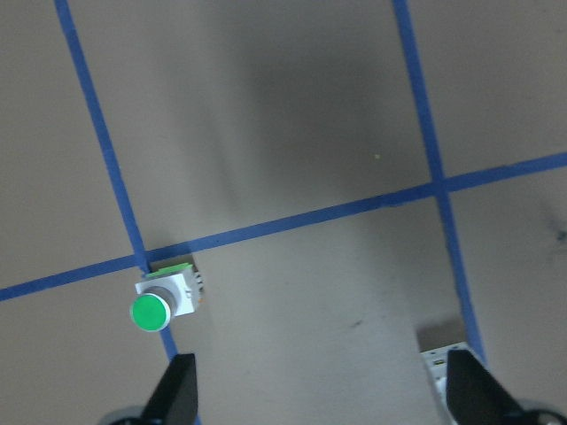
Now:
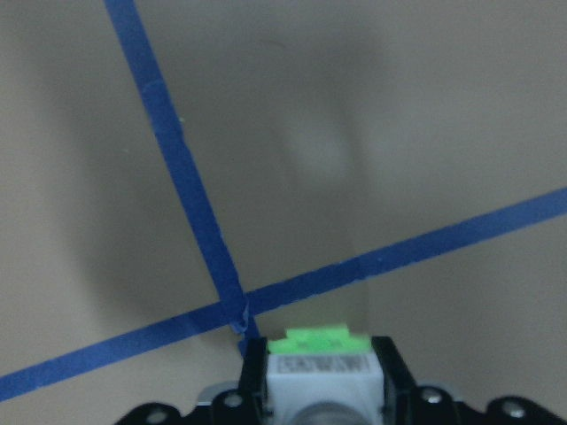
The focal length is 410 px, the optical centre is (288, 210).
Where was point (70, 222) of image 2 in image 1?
[67, 209]
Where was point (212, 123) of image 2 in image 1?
[134, 169]
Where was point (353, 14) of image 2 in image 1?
[200, 126]
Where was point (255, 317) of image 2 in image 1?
[151, 263]
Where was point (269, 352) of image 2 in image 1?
[152, 279]
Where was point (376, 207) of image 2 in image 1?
[208, 215]
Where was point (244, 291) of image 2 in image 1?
[146, 250]
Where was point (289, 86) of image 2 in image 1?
[170, 155]
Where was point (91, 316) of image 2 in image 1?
[73, 255]
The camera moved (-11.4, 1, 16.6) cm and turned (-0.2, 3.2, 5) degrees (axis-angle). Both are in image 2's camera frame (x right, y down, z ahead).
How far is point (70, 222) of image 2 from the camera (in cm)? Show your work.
In image 1: (67, 209)
Lens distortion: small
Corrected for the turn = (67, 209) rotated by (0.2, -3.2, -5) degrees = (37, 228)
Parallax in x = 37 - 70 = -33 px
Pixels from centre = 37 - 288 = -251 px
Depth = (focal length * move right - pixels from centre * move ahead) / parallax = (410 * (-11.4) - (-251) * 16.6) / (-33) = (-4674 - (-4166.6)) / (-33) = -507.4 / (-33) = 15.4 cm
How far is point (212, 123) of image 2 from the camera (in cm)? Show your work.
In image 1: (134, 169)
Lens distortion: small
Corrected for the turn = (134, 169) rotated by (0.2, -3.2, -5) degrees = (104, 181)
Parallax in x = 104 - 212 = -108 px
Pixels from centre = 104 - 288 = -184 px
Depth = (focal length * move right - pixels from centre * move ahead) / parallax = (410 * (-11.4) - (-184) * 16.6) / (-108) = (-4674 - (-3054.4)) / (-108) = -1619.6 / (-108) = 15.0 cm
